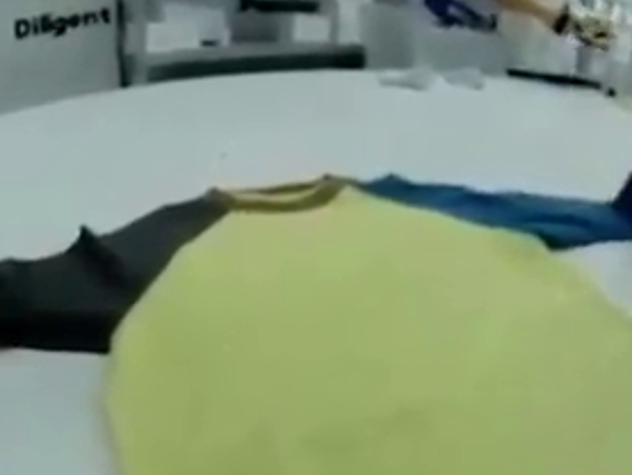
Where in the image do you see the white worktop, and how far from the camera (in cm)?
[236,122], 72.2 cm

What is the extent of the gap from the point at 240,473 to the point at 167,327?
0.114 m

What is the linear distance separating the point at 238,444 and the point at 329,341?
0.089 m

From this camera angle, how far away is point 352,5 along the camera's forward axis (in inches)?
93.54

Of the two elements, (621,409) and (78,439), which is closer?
(78,439)

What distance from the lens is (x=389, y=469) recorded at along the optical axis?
0.198 meters

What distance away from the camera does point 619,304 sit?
13.20 inches

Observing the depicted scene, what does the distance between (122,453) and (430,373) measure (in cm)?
16.7

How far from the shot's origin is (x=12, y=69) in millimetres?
2085

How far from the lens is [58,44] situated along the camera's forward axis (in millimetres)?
2179

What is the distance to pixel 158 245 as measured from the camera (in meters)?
0.362

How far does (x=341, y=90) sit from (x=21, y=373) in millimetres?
879

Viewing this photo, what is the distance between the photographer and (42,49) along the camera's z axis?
7.020ft

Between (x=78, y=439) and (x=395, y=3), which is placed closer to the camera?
(x=78, y=439)

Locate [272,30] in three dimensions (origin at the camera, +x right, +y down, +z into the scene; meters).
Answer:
(-0.249, -1.278, 2.789)

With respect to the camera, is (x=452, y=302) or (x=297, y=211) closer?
(x=452, y=302)

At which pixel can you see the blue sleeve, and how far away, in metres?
[555,213], 0.462 metres

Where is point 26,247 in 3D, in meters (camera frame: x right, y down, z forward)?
(-0.247, 0.002, 0.363)

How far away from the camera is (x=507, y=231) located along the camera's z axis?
40.9cm
